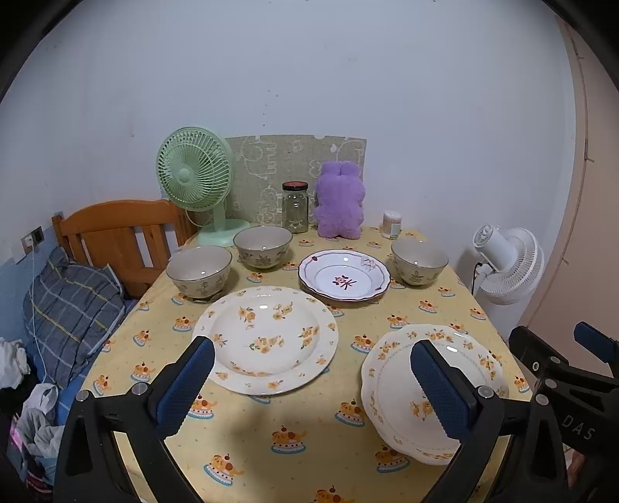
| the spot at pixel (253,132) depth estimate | 0.59 meters |
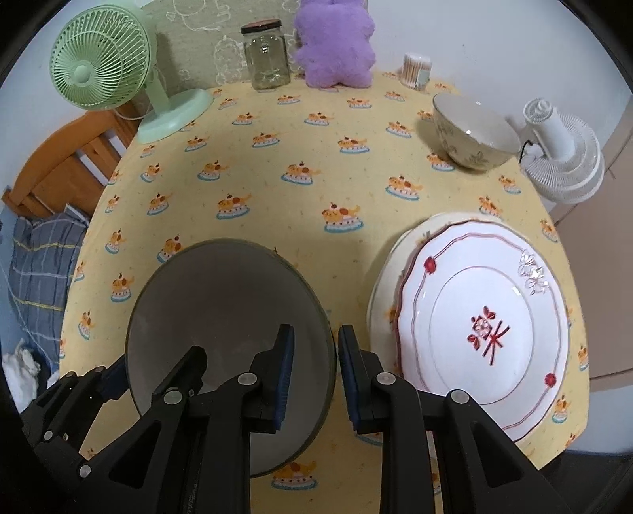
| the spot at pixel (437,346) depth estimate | 0.15 meters |
